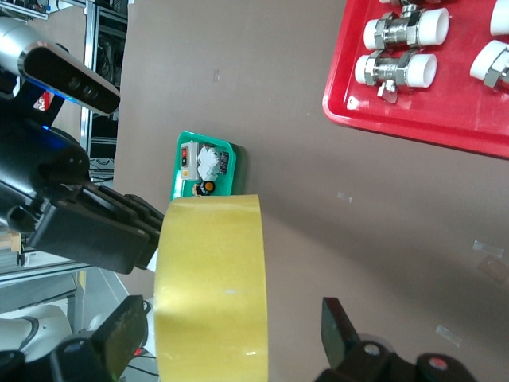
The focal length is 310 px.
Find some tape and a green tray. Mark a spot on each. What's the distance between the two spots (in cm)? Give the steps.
Tape: pixel (211, 290), depth ≈ 15.8 cm
Green tray: pixel (183, 187), depth ≈ 87.4 cm
Difference across the image ≈ 19.5 cm
Depth difference = 87.4 − 15.8 = 71.6 cm
Total distance = √(difference across the image² + depth difference²) = √(19.5² + 71.6²) = 74.2 cm
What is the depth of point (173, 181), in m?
0.912
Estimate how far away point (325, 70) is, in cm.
54.8
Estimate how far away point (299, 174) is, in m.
0.599
